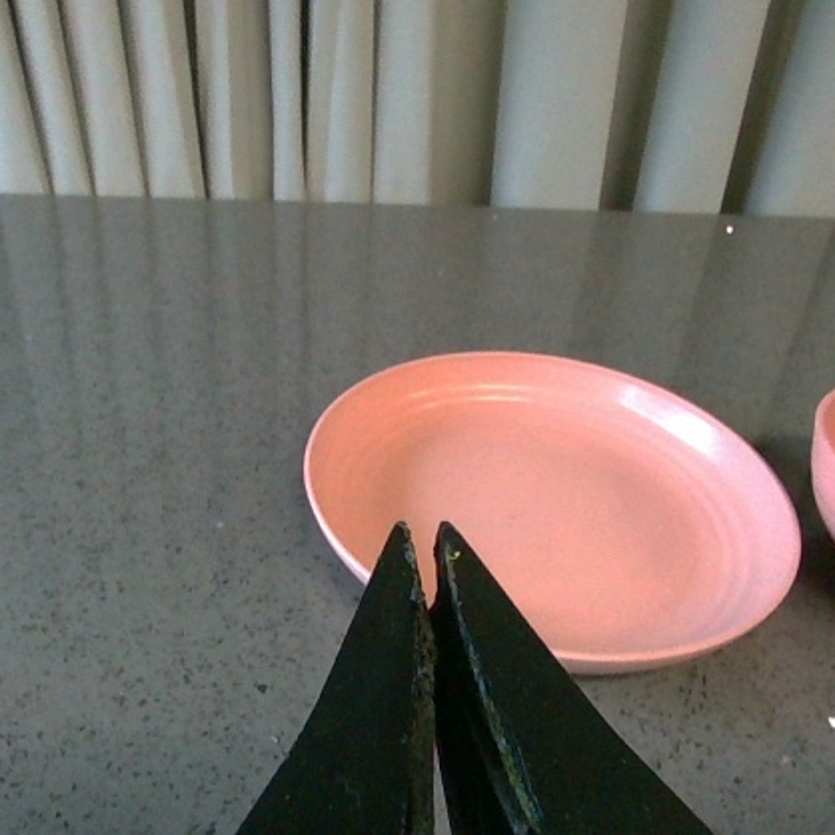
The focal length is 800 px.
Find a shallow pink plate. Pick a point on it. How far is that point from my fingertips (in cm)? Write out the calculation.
Where the fingertips would meet: at (404, 535), depth ≈ 10.2 cm
Shallow pink plate: at (636, 526), depth ≈ 33.0 cm
Forward = object depth - fingertip depth = 33.0 - 10.2 = 22.8 cm
Right of the fingertips ≈ 11.6 cm
Down from the fingertips ≈ 4.5 cm
Straight-line distance = √(forward² + right² + down²) = √(22.8² + 11.6² + 4.5²) = 26.0 cm
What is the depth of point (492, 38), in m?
0.649
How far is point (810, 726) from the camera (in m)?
0.255
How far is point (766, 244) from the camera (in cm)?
64.3
